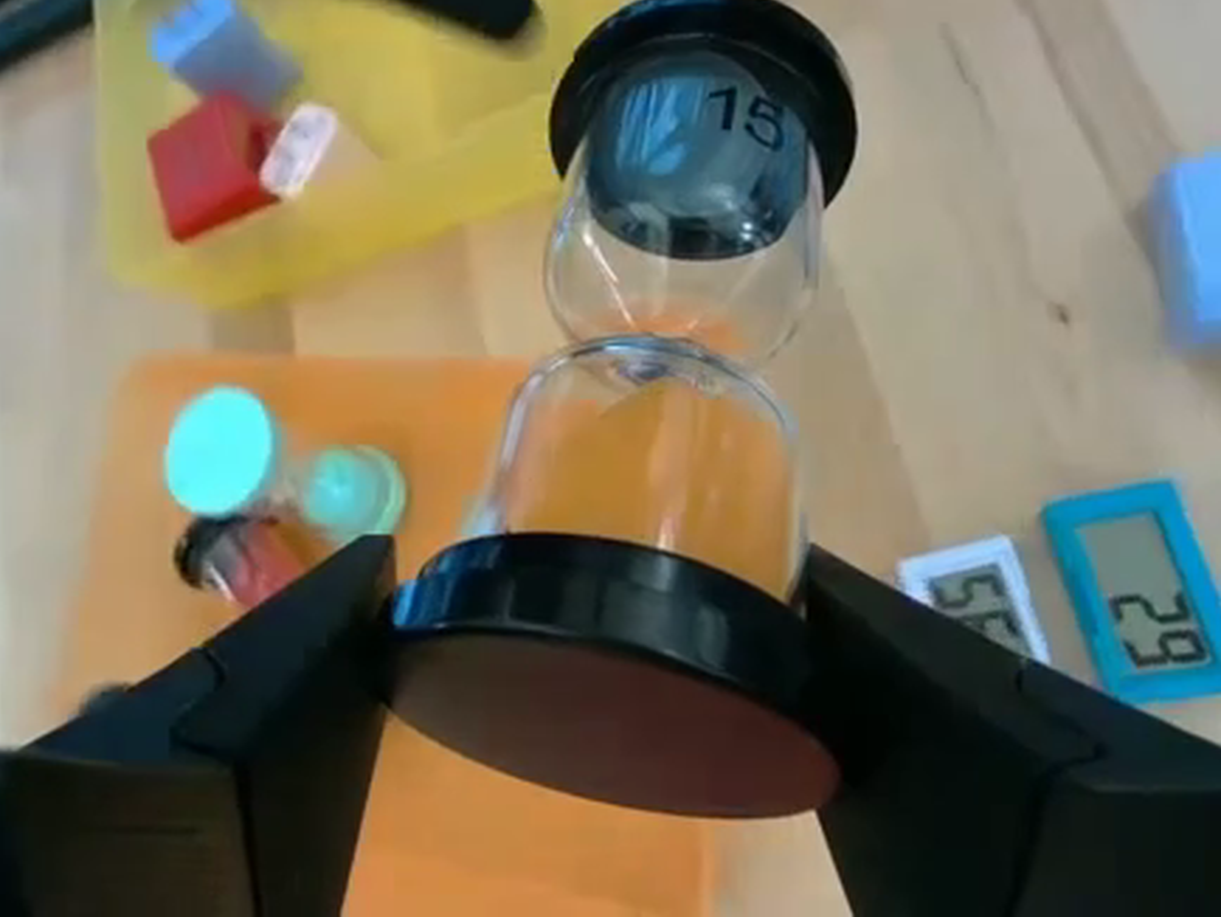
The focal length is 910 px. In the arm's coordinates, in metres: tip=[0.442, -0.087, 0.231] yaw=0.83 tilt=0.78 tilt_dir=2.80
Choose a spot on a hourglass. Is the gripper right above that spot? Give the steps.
Hourglass: at (668, 383)
Spot straight below the gripper: (576, 578)
Error right in the picture ≈ 0.016 m
Error up in the picture ≈ 0.016 m
Picture right, in the arm's axes = (cos(yaw), sin(yaw)) = (cos(0.83), sin(0.83)) = (0.675, 0.738)
Picture up, in the arm's axes = (-sin(yaw), cos(yaw)) = (-0.738, 0.675)
Move = error right · picture right + error up · picture up = 0.016 · (0.675, 0.738) + 0.016 · (-0.738, 0.675) = (-0.001, 0.023) m
Goal = tip + move = (0.442, -0.087) + (-0.001, 0.023) = (0.441, -0.064) m
Length of the move = √((-0.001)² + 0.023²) = 0.023 m
Lined up (within 0.02 m)? 0.023 ≥ 0.02, so no
